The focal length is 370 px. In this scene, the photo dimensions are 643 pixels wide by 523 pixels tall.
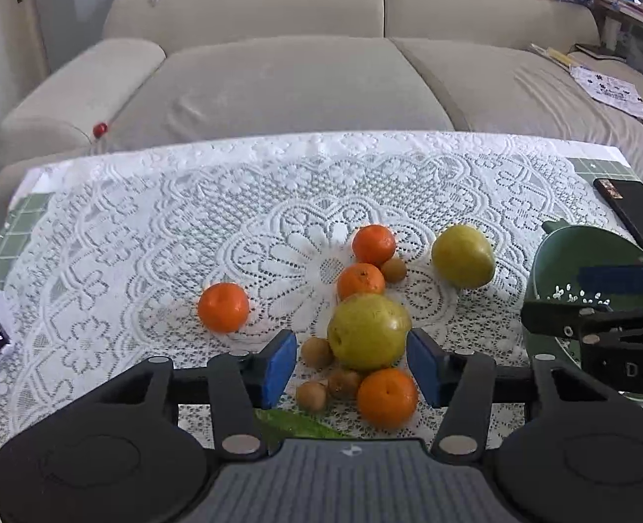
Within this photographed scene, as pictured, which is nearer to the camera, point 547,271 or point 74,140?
point 547,271

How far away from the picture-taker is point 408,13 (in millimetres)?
1016

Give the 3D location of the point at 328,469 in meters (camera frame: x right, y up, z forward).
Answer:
(0.001, -0.036, 0.057)

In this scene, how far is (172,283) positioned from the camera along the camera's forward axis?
1.223 ft

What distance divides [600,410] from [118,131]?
0.812 m

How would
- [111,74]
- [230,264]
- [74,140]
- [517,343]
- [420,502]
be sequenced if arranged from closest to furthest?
[420,502]
[517,343]
[230,264]
[74,140]
[111,74]

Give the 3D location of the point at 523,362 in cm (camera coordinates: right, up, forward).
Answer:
(18.8, -9.7, 30.2)

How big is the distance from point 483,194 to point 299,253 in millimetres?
268

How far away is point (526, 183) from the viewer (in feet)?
1.600

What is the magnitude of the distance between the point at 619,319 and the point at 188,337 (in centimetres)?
33.3

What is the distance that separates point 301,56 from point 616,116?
0.876 m

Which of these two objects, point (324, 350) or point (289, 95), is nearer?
point (324, 350)

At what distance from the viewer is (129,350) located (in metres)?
0.319

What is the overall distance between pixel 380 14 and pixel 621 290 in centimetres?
119.0

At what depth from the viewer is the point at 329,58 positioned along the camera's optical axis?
2.730 ft

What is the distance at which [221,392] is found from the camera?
0.271 feet

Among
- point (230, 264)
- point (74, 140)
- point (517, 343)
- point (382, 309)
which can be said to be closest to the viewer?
point (382, 309)

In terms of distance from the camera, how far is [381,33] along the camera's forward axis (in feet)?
3.443

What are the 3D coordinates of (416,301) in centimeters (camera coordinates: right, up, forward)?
(9.3, -4.0, 35.5)

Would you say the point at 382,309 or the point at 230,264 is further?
the point at 230,264

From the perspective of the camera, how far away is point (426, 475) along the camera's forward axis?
0.174ft

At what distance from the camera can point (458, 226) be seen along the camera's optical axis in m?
0.343

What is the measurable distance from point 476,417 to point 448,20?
1350 mm
